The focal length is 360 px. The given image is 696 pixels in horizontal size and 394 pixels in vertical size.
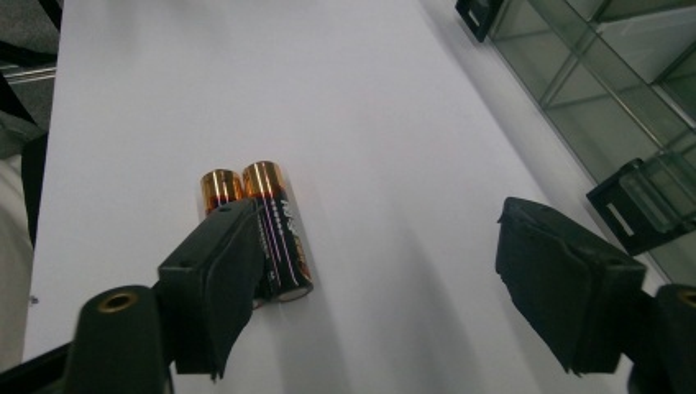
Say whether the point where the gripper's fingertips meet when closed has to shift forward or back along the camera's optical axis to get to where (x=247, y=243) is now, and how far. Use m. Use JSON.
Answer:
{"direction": "back", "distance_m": 0.027}

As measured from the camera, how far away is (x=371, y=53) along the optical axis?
0.588ft

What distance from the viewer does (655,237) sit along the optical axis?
0.371 ft

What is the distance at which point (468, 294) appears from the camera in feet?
0.41

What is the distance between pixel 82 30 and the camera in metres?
0.18

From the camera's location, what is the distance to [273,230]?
118 mm

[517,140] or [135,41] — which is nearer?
[517,140]

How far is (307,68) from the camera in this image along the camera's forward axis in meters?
0.17

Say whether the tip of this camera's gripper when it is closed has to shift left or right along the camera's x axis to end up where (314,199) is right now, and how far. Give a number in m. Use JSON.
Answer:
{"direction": "left", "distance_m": 0.022}

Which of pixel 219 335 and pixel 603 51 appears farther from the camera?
pixel 603 51

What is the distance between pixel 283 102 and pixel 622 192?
13.6 cm

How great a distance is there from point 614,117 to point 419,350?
10.6 cm

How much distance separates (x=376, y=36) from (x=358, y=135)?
6.5 centimetres

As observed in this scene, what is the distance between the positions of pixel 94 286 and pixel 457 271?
0.13 m

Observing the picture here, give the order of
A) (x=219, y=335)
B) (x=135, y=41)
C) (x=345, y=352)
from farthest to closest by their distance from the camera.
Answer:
(x=135, y=41) → (x=345, y=352) → (x=219, y=335)

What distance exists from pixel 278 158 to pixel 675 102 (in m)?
0.18

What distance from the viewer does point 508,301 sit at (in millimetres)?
123

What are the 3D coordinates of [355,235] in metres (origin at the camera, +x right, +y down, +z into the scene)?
(0.003, 0.014, 0.133)

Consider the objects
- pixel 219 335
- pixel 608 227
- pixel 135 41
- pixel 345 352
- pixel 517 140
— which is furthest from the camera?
pixel 135 41

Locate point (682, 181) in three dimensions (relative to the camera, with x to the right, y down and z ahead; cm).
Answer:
(9.9, -0.5, 10.5)

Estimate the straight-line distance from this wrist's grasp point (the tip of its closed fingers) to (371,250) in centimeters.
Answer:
2.2

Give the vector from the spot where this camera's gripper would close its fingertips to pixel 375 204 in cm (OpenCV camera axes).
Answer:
(0.2, -0.4, 2.7)

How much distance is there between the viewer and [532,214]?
0.08 meters

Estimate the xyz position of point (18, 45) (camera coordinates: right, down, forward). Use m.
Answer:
(-1.083, -0.501, 1.172)

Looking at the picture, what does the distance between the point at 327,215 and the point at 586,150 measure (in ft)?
0.35

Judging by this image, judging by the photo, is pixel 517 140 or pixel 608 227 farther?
pixel 517 140

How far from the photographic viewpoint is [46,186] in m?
0.14
